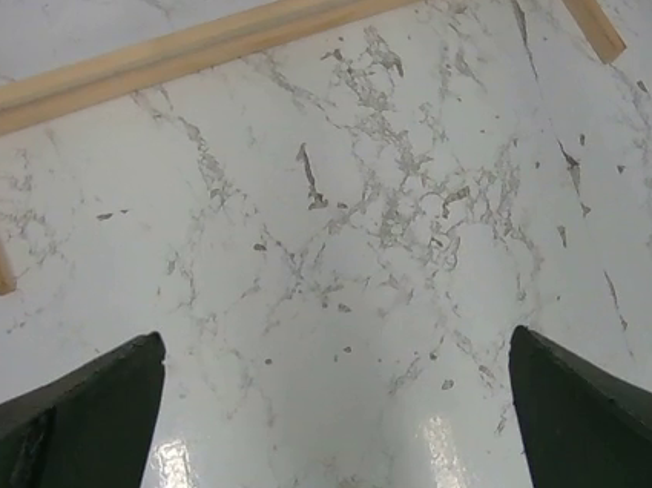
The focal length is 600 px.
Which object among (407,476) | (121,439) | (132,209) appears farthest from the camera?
(132,209)

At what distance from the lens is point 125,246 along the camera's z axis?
1.596ft

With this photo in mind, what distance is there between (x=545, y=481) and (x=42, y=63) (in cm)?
54.2

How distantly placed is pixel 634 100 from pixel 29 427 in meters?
0.64

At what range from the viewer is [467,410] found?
47.7 cm

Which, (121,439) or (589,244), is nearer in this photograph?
(121,439)

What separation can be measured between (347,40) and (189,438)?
38.0 cm

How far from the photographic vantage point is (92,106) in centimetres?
52.1

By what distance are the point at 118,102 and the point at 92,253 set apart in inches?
5.41

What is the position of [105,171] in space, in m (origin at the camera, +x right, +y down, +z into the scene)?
(-0.183, -0.060, 0.505)

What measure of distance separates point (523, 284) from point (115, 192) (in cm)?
35.4

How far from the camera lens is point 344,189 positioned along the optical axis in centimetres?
52.5

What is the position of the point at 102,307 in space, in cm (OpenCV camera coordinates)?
(-17.4, 5.0, 46.9)

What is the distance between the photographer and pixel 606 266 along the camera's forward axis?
53.2 centimetres

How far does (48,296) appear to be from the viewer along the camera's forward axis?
1.533 ft

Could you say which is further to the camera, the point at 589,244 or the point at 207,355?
the point at 589,244

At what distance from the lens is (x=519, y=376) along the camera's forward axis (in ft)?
0.45

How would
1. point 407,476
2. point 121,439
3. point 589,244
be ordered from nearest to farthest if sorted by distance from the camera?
point 121,439 → point 407,476 → point 589,244

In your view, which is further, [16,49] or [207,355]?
[16,49]

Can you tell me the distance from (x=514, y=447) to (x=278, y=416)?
0.627ft

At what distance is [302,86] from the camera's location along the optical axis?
1.812 feet

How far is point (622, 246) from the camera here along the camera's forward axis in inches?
21.25

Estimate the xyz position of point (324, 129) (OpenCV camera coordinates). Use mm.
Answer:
(-1, -101, 541)
